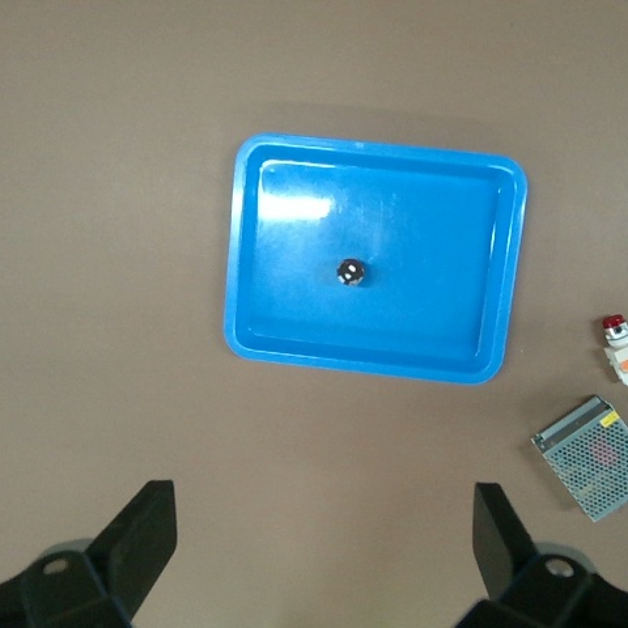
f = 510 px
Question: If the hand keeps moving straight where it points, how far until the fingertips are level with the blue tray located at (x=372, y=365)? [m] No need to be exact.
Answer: 0.44 metres.

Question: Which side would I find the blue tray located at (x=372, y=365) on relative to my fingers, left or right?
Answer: Right.

